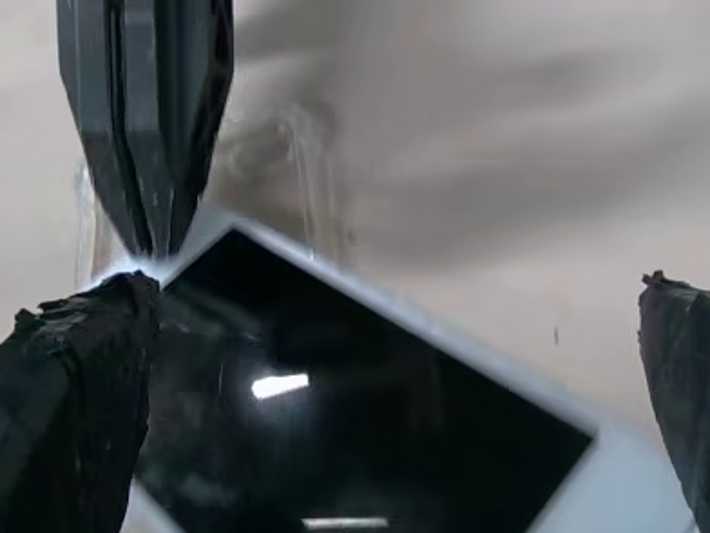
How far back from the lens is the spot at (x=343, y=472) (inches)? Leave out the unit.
4.5
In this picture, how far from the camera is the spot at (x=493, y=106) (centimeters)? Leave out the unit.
15.9
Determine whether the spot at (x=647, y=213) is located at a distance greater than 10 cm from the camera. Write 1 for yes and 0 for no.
1
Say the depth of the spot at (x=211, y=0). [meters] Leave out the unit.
0.128
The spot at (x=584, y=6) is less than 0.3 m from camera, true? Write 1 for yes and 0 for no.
1
